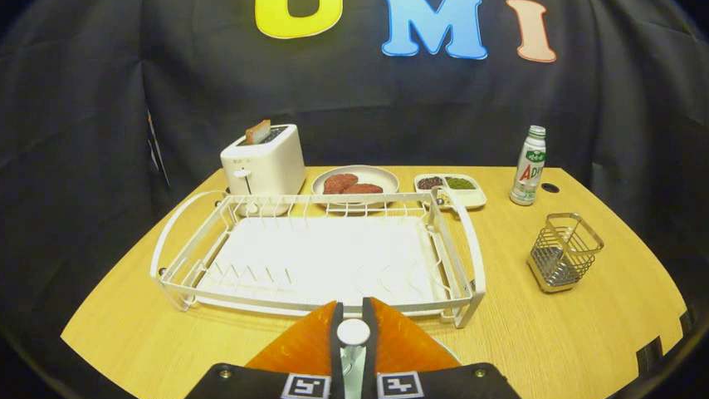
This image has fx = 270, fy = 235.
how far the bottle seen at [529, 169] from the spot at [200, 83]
about 96.2 cm
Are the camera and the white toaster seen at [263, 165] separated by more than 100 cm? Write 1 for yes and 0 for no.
0
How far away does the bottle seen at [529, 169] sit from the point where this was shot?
about 48.5 cm
